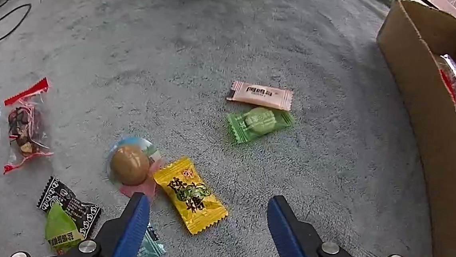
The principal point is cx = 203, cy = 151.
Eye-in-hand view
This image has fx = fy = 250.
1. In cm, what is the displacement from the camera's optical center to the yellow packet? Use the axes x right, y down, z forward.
(-0.7, 4.0, 15.0)
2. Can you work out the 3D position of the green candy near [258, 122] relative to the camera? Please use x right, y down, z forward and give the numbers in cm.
(3.8, -1.0, 17.3)
